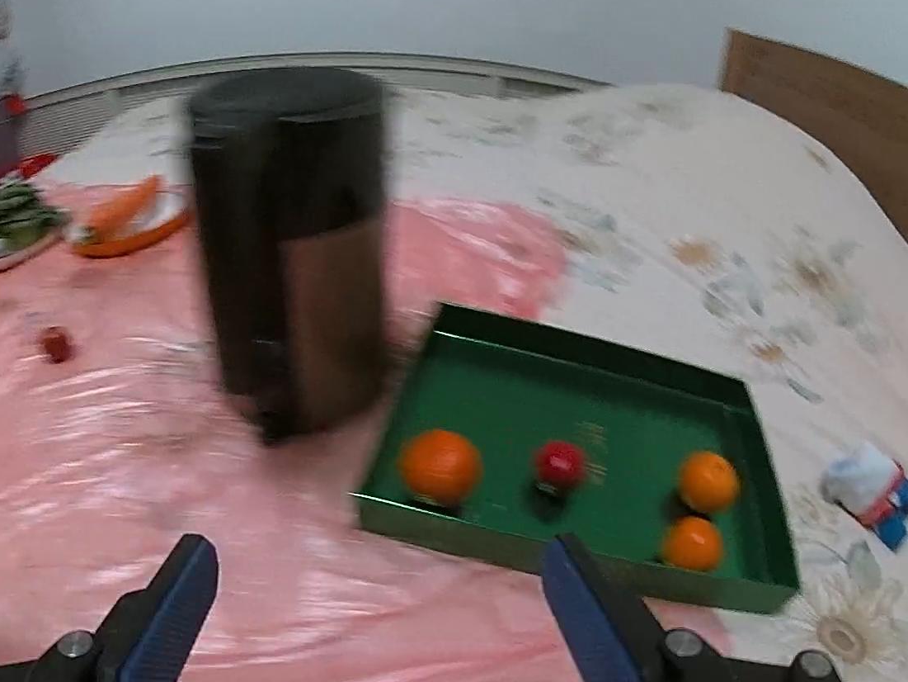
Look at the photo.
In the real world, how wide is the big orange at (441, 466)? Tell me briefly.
Something like 4.7 cm.
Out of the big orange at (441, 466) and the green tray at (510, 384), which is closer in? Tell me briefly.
The big orange.
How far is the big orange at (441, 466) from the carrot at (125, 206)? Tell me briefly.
approx 55.5 cm
